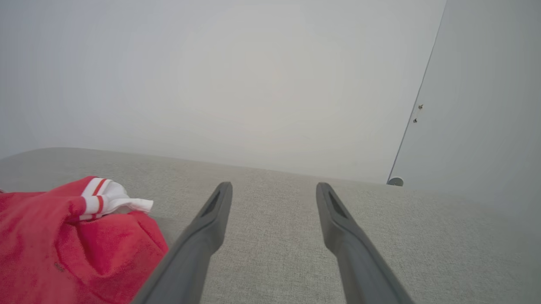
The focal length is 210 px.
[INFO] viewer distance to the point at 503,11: 43.1 cm
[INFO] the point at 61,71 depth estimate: 58.4 cm
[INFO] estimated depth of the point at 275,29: 47.1 cm
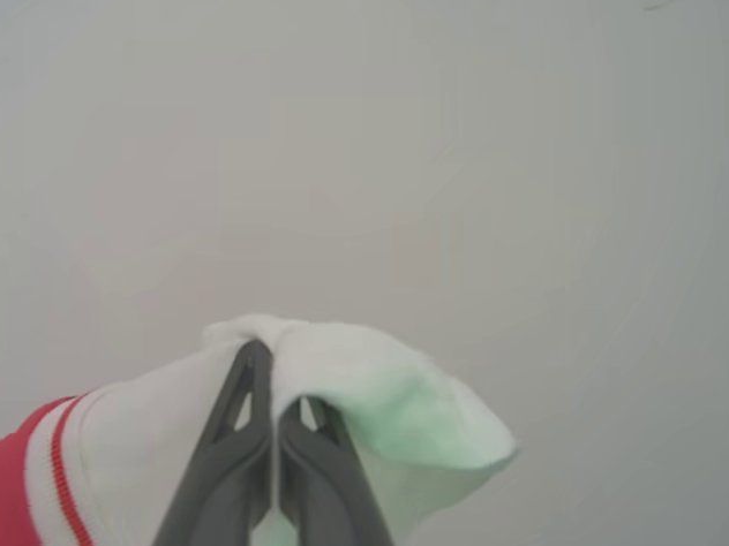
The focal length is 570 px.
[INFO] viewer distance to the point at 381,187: 38.1 cm
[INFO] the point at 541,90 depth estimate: 37.4 cm
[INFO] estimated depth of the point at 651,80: 37.7 cm
